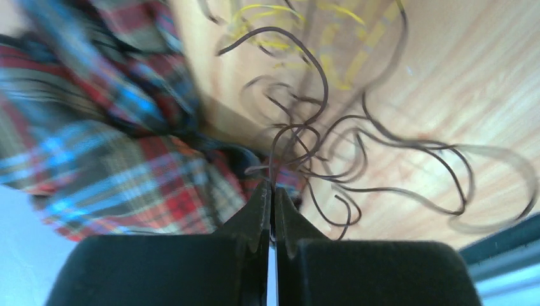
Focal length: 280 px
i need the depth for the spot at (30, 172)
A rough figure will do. around 23 cm
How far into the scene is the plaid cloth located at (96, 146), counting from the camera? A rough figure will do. around 20 cm
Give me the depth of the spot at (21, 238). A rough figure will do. around 32 cm
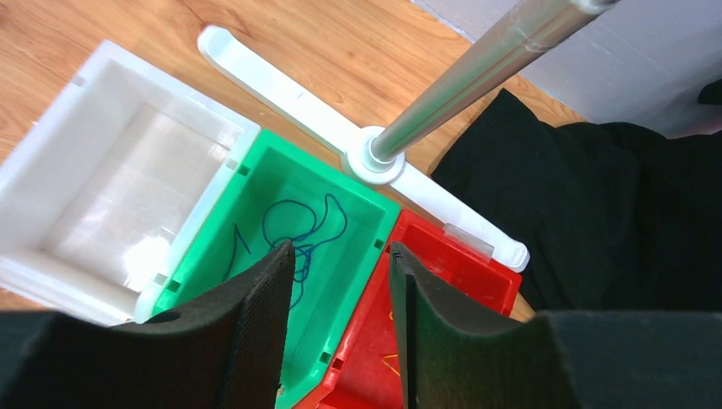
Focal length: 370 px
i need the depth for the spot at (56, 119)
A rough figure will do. around 23 cm
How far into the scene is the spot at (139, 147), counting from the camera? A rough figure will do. around 31 cm
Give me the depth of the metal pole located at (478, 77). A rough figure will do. around 17 cm
